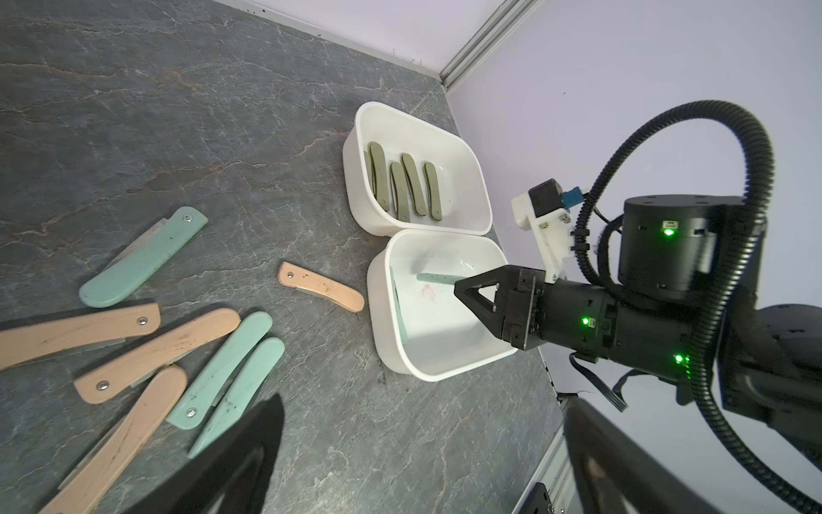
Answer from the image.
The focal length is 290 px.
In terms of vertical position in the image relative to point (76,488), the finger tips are further up.
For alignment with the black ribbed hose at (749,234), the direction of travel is right.
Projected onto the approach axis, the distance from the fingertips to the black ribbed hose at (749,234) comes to 70 mm.
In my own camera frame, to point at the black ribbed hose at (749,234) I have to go up.
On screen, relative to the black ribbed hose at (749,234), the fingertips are lower.
